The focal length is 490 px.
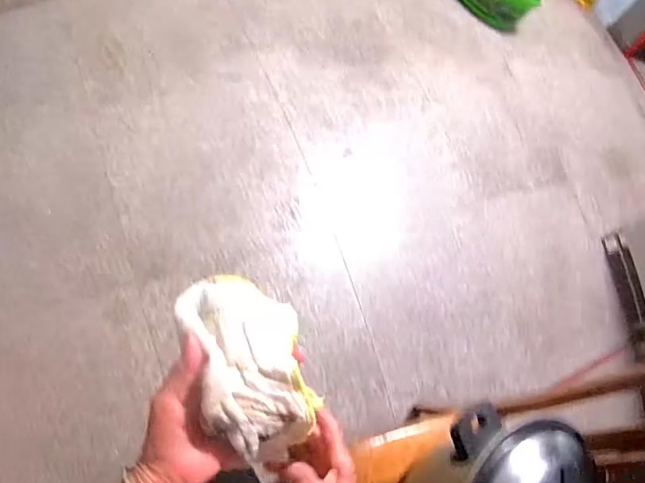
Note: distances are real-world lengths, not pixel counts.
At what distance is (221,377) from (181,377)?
0.030 meters

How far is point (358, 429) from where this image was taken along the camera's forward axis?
1380 millimetres

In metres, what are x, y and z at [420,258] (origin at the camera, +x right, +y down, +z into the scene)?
(0.326, 0.046, 1.613)

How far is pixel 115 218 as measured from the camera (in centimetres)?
132.0

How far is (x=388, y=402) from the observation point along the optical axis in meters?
1.408

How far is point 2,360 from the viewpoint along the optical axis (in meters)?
1.099

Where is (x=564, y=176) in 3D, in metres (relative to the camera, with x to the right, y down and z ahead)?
(1.083, -0.325, 1.973)

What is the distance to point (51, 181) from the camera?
1313 millimetres

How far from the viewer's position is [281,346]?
0.393 metres

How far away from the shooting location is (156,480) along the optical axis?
323 millimetres

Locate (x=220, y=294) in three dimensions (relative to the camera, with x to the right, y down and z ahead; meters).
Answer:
(-0.084, 0.044, 0.396)

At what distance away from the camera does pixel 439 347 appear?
1.523 meters

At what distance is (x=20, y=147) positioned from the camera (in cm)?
133.2
